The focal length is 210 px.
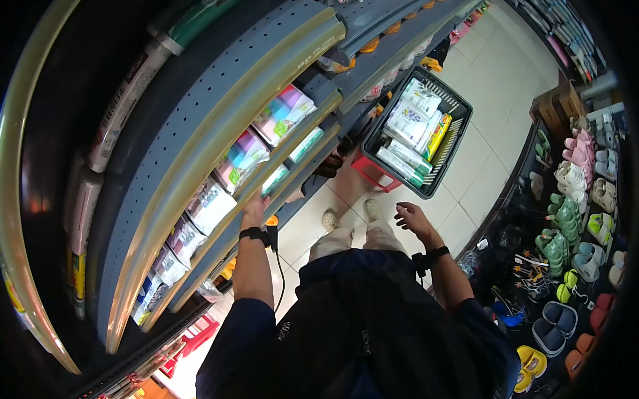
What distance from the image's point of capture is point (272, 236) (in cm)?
54.7

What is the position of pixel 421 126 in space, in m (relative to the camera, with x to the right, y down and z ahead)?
(0.410, -0.289, 0.736)

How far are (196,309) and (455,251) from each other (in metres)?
1.856

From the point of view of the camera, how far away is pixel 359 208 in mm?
1456

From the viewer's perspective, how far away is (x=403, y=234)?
1.173m

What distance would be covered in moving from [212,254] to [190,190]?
1.744ft

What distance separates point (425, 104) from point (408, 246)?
713 mm

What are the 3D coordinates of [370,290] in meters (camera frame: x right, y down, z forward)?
(0.090, 0.161, 0.338)

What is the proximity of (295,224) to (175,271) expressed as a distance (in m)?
1.098

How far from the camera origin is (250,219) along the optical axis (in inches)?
21.21

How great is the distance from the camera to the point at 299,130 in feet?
1.427

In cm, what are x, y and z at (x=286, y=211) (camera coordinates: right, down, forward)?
(-21.1, 7.5, 134.3)

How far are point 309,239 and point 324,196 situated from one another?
318mm

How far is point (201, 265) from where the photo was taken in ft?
2.251

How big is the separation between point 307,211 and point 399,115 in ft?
3.061

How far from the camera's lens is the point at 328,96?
0.425 metres

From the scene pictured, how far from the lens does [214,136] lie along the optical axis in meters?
0.212

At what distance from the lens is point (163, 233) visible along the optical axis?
0.810 feet
